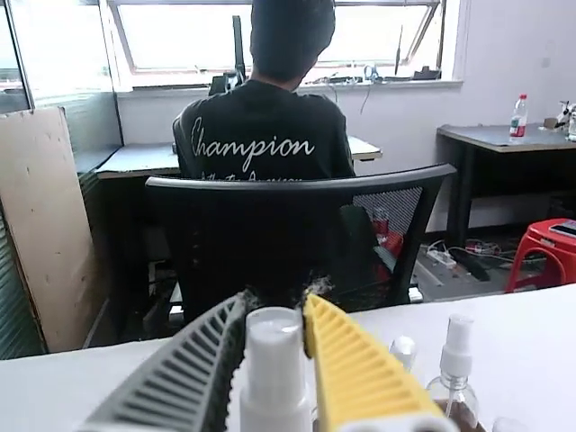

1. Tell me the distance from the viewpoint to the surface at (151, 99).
around 1.9 m
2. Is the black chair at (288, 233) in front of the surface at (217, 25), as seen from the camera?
yes
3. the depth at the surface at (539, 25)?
around 2.0 m
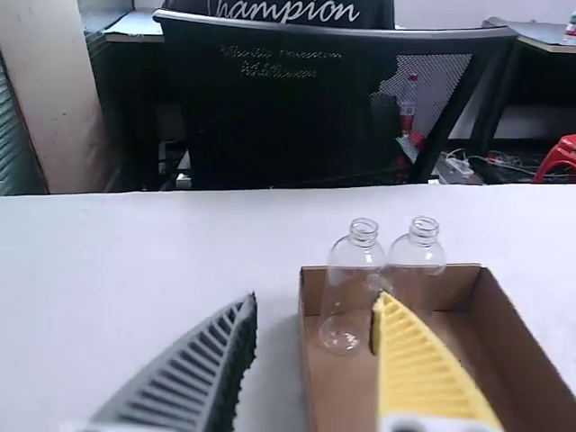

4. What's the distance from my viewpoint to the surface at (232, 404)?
around 0.1 m
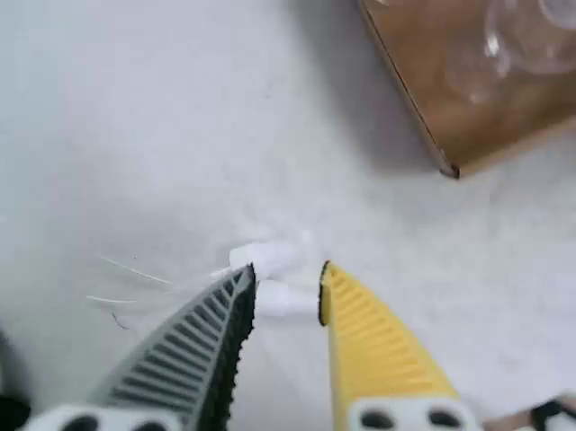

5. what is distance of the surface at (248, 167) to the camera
around 0.3 m
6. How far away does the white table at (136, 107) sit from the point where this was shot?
around 0.3 m
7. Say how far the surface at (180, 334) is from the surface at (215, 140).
around 0.2 m
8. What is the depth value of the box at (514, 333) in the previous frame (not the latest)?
around 0.3 m
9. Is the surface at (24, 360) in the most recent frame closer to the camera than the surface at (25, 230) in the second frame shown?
yes
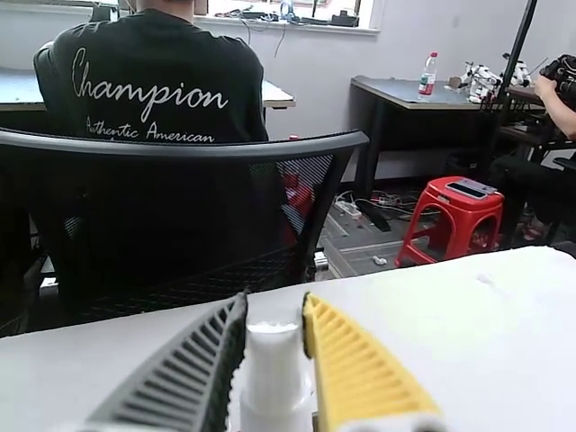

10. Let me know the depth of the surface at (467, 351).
around 0.5 m
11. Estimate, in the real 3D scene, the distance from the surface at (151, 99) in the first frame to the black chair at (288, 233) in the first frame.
around 1.5 m
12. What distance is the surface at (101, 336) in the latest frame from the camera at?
around 0.5 m
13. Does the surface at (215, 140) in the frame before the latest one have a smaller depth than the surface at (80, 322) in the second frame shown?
yes
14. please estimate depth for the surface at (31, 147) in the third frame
around 0.3 m
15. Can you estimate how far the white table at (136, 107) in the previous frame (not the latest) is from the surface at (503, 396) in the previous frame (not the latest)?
around 0.3 m
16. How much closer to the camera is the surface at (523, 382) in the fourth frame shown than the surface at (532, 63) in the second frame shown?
1.8 m
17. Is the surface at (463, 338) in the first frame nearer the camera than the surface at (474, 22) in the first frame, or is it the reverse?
the surface at (463, 338) in the first frame
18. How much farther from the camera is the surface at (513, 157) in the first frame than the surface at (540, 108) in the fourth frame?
0.6 m
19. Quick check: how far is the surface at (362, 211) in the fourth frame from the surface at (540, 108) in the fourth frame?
around 0.9 m
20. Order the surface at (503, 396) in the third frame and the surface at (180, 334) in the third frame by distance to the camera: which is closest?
the surface at (180, 334) in the third frame
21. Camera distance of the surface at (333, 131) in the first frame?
around 0.8 m
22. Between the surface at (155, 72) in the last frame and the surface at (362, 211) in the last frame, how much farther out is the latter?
around 1.3 m
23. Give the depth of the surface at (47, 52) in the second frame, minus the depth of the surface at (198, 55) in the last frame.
0.4 m
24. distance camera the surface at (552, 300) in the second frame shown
around 0.4 m
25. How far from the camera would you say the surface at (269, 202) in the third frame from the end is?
around 0.5 m
